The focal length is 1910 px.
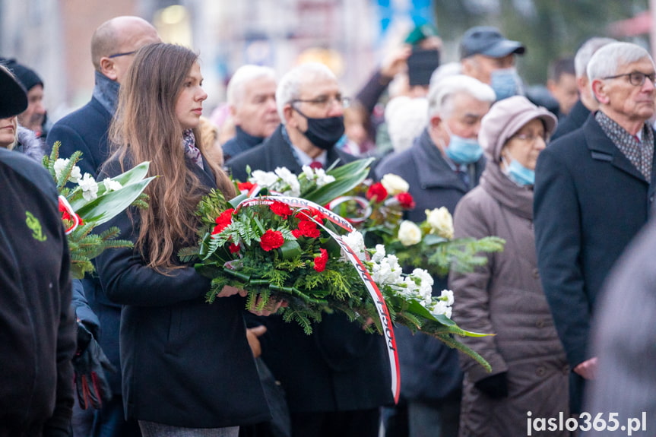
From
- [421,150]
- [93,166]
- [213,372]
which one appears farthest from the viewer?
[421,150]

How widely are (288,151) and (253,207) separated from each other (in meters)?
3.25

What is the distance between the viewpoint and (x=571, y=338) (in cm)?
977

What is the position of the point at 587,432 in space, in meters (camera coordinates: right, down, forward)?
(0.65, 0.53, 4.75)

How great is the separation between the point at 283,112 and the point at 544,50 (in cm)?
4227

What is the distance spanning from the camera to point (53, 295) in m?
6.04

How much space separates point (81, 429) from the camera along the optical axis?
32.1ft

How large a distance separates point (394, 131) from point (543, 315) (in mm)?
4668

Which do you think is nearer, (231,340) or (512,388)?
(231,340)

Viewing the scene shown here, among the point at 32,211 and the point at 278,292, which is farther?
the point at 278,292

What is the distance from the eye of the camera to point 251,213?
8078mm

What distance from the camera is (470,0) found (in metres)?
60.4

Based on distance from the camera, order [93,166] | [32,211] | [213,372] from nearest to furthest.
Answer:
[32,211] < [213,372] < [93,166]

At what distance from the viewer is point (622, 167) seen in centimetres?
998

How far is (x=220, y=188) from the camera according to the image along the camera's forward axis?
344 inches

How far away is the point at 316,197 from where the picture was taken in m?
9.42

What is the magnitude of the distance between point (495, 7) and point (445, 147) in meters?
45.8

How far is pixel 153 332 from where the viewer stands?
802 cm

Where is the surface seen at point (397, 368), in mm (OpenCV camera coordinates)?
(297, 639, 8102)

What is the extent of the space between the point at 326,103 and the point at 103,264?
13.2 ft

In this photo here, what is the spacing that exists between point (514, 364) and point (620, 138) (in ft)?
4.72

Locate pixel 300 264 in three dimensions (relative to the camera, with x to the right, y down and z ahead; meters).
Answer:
(-0.11, 0.19, 7.93)
